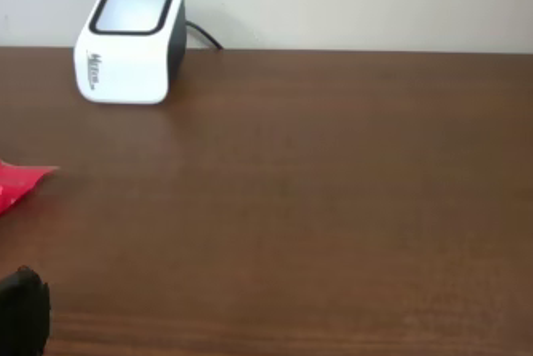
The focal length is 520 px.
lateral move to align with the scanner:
left 16 cm
